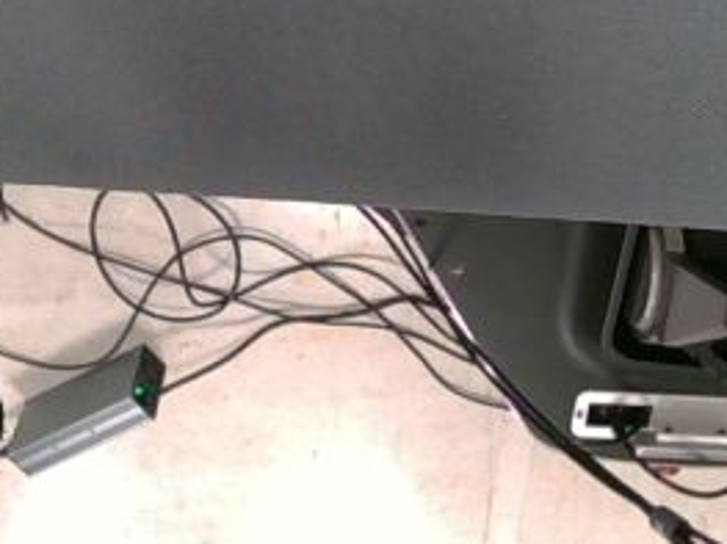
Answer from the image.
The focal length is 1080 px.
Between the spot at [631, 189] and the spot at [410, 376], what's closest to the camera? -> The spot at [631, 189]
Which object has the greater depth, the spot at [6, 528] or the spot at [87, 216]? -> The spot at [6, 528]
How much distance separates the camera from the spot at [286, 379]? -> 142 cm
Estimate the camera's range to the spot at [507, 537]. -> 159 cm
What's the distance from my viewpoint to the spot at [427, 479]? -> 152 cm
